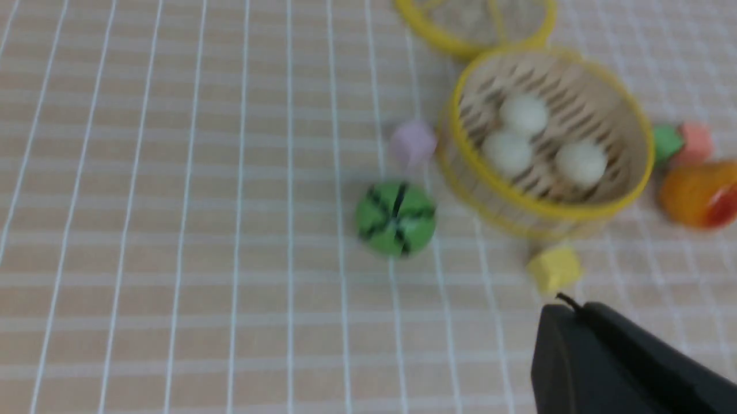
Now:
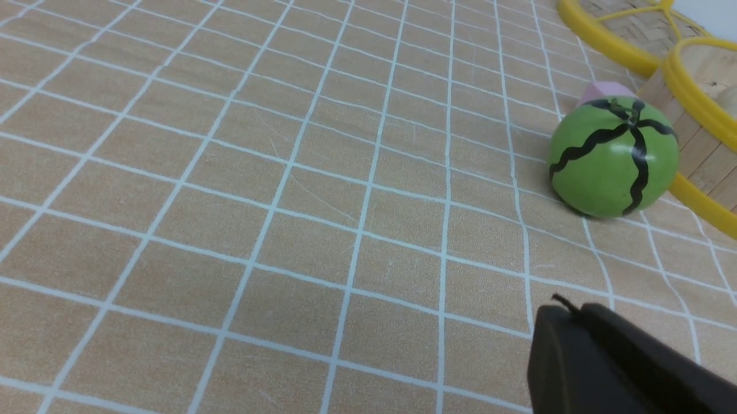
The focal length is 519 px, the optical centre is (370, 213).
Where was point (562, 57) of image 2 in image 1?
[390, 66]
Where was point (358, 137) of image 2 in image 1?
[224, 239]
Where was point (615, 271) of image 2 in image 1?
[403, 296]
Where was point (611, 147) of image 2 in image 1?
[382, 235]
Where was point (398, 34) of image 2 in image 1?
[246, 100]
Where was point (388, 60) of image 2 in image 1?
[239, 138]
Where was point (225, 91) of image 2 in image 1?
[121, 230]
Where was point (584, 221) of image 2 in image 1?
[390, 257]
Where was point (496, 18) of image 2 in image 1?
[333, 34]
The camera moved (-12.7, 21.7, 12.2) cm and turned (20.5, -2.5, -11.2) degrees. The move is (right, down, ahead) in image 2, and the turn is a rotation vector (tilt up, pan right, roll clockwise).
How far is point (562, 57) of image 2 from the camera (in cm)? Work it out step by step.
Match in image 1: (390, 66)
Lens distortion: small
Corrected for the turn = (390, 66) rotated by (-20.5, 2.5, 11.2) degrees = (421, 263)
Shift in y = 263 - 57 = 206 px
Pixels from centre = 263 - 213 = 50 px
Depth = (focal length * move down - pixels from centre * move ahead) / shift = (519 * 21.7 - 50 * 12.2) / 206 = (11262.3 - 610) / 206 = 10652.3 / 206 = 51.7 cm
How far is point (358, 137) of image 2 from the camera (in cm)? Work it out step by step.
Match in image 1: (224, 239)
Lens distortion: small
Corrected for the turn = (224, 239) rotated by (-20.5, 2.5, 11.2) degrees = (217, 404)
Shift in y = 404 - 137 = 267 px
Pixels from centre = 404 - 213 = 191 px
Depth = (focal length * move down - pixels from centre * move ahead) / shift = (519 * 21.7 - 191 * 12.2) / 267 = (11262.3 - 2330.2) / 267 = 8932.1 / 267 = 33.5 cm
